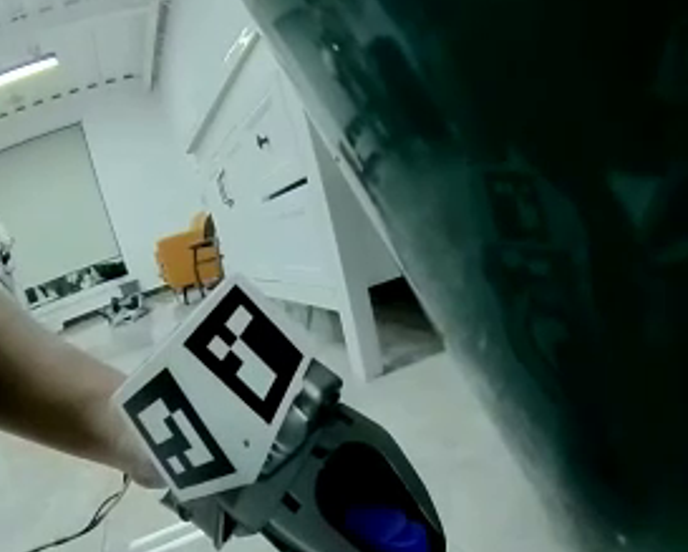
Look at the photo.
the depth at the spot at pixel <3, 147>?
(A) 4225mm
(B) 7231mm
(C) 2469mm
(A) 4225mm
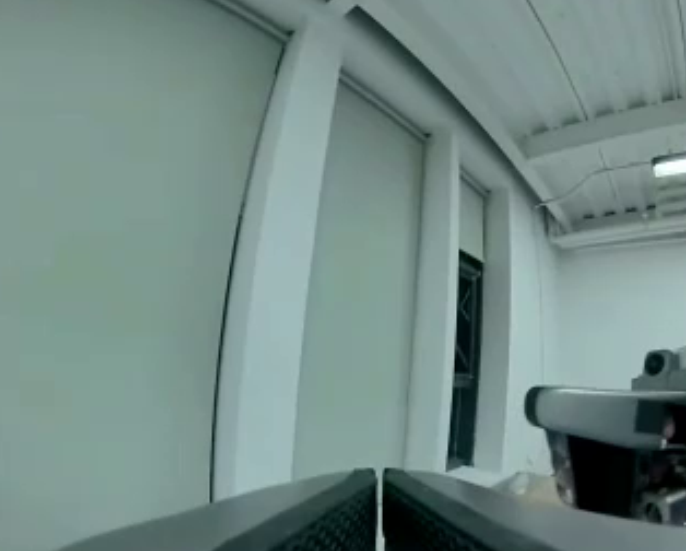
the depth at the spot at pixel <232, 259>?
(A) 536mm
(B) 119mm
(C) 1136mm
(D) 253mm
(C) 1136mm
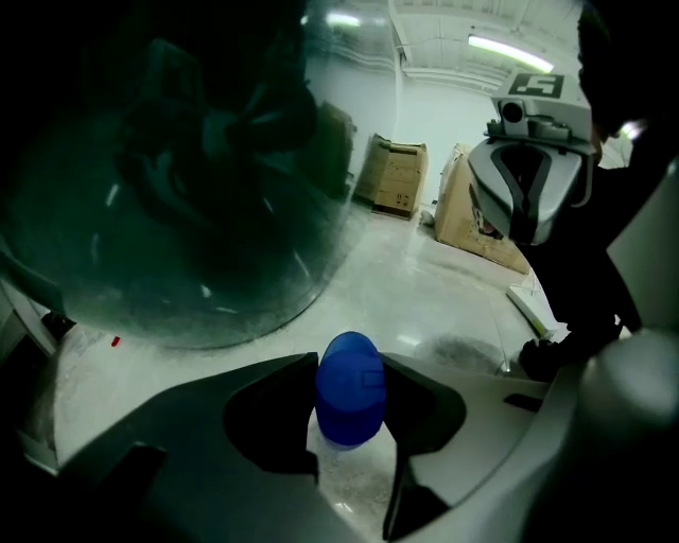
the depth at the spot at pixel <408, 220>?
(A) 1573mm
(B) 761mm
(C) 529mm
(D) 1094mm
(D) 1094mm
